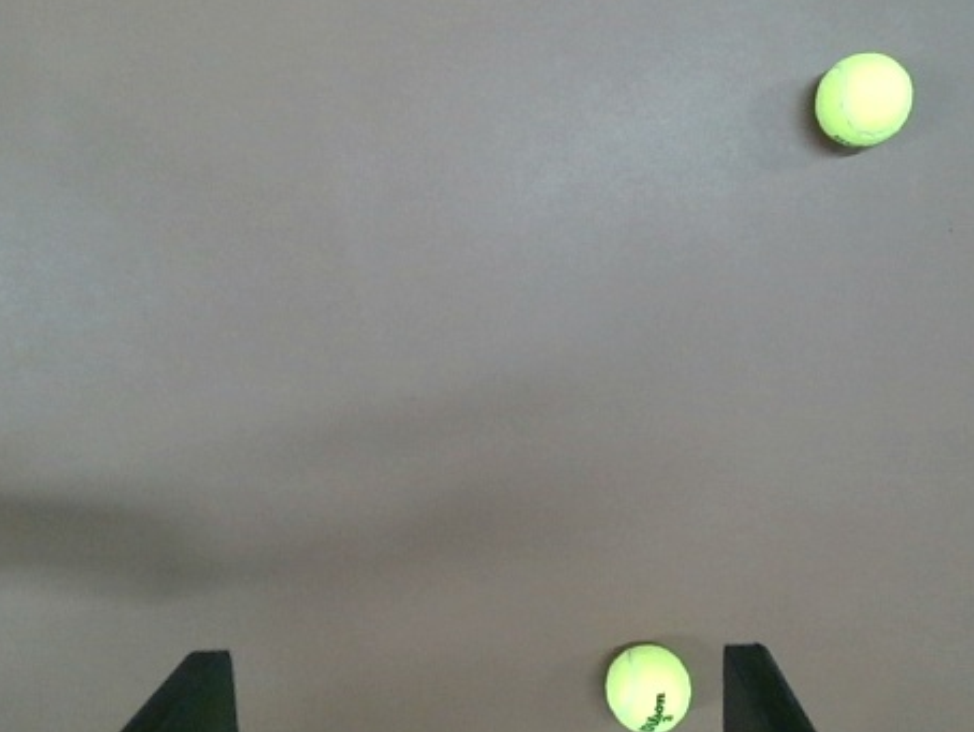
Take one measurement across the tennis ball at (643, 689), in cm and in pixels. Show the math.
Physical span ≈ 6.6 cm
Edges: (606, 689), (689, 689)
Span in the image = 689 - 606 = 83 px
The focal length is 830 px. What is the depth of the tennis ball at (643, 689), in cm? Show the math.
Depth = focal length · physical span / span in the image = 830 · 6.6 / 83 = 66.0 cm
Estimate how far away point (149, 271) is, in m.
0.660
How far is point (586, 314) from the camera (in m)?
0.658
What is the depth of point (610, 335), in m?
0.660
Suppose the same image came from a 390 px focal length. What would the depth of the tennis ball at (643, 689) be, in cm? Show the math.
Depth = focal length · physical span / span in the image = 390 · 6.6 / 83 = 31.0 cm
